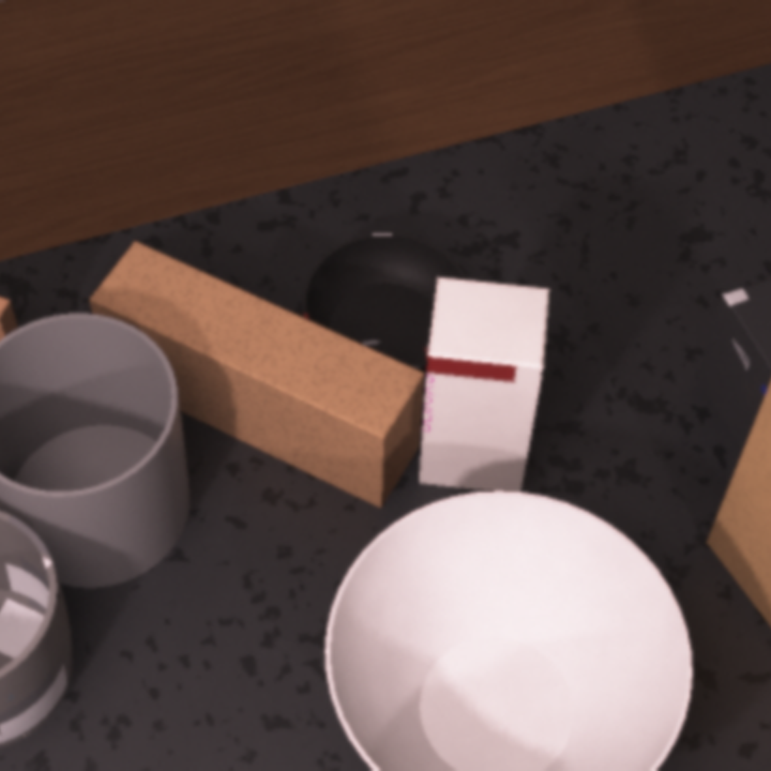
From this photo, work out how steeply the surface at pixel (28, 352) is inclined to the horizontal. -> 89°
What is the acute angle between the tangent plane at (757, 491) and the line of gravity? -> 0°
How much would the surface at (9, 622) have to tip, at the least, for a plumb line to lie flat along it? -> 90°
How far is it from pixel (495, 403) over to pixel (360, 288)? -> 131 mm
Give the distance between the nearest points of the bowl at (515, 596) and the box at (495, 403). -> 33 mm
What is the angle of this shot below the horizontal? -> 58°
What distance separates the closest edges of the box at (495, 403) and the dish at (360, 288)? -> 8 mm
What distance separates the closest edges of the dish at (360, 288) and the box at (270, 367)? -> 8 mm
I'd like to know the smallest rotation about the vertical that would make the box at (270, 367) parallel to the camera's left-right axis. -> 28°
